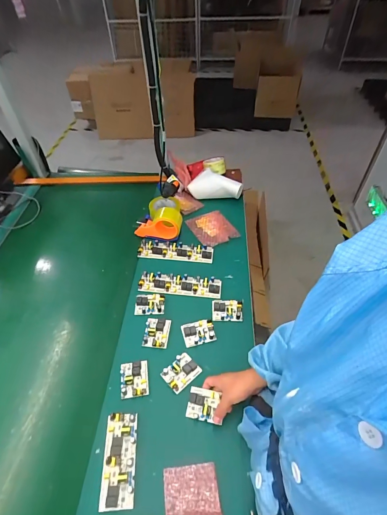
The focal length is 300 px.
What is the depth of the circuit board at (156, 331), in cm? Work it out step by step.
Edge pixels: (159, 318), (154, 348)
Real size: about 7.8 cm
Size in pixels = sqrt((159 - 154)^2 + (348 - 318)^2) = 30 px
Distance from the camera = focal length * real size / size in pixels = 300 * 7.8 / 30 = 78.0 cm
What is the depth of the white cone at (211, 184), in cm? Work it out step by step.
Edge pixels: (193, 179), (238, 199)
Real size: about 18.6 cm
Size in pixels = sqrt((238 - 193)^2 + (199 - 179)^2) = 49 px
Distance from the camera = focal length * real size / size in pixels = 300 * 18.6 / 49 = 113.9 cm
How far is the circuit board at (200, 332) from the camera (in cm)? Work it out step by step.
Edge pixels: (183, 337), (214, 329)
Real size: about 8.4 cm
Size in pixels = sqrt((214 - 183)^2 + (337 - 329)^2) = 32 px
Distance from the camera = focal length * real size / size in pixels = 300 * 8.4 / 32 = 78.8 cm
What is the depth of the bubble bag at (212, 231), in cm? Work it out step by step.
Edge pixels: (185, 222), (240, 236)
Real size: about 19.5 cm
Size in pixels = sqrt((240 - 185)^2 + (236 - 222)^2) = 57 px
Distance from the camera = focal length * real size / size in pixels = 300 * 19.5 / 57 = 102.6 cm
